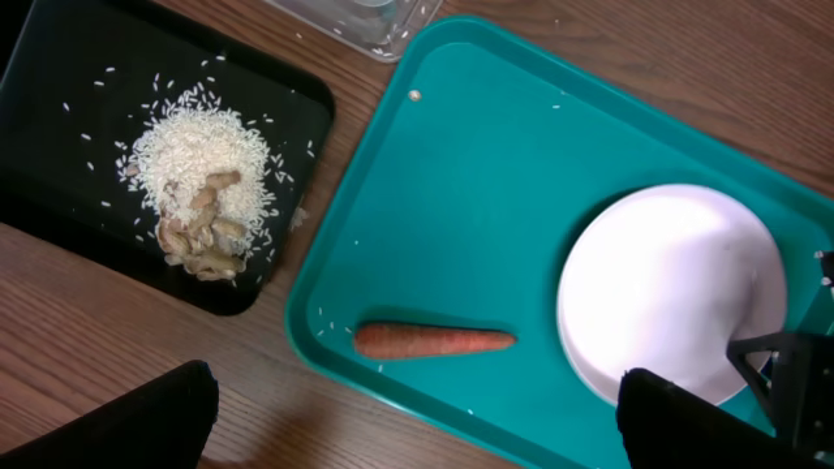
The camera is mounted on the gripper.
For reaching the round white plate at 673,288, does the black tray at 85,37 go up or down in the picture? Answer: down
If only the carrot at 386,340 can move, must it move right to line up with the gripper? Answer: yes
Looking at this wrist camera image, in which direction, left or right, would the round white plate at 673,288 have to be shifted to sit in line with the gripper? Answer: left
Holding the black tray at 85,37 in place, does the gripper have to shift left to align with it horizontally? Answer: yes
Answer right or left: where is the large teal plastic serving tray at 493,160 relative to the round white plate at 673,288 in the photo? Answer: left
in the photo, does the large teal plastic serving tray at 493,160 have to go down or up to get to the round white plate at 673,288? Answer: down
